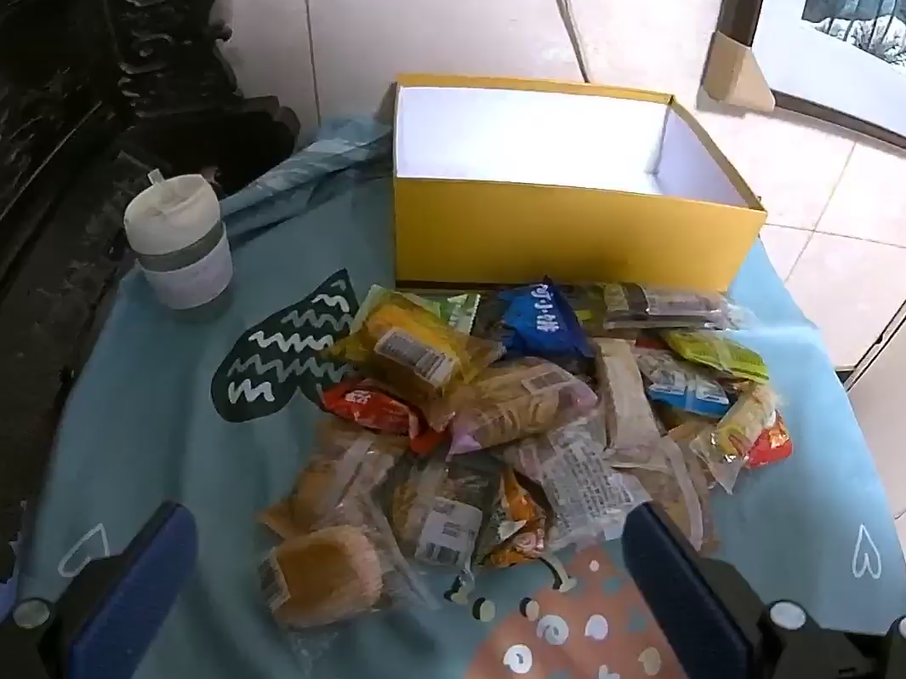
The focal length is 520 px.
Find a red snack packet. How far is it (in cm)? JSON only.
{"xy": [354, 400], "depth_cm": 34.2}
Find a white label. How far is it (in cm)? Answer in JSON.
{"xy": [396, 346], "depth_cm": 34.2}
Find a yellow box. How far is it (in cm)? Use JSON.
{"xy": [524, 212], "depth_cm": 37.9}
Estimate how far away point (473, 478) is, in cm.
32.2
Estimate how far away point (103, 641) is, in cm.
6.5
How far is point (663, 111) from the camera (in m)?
0.505
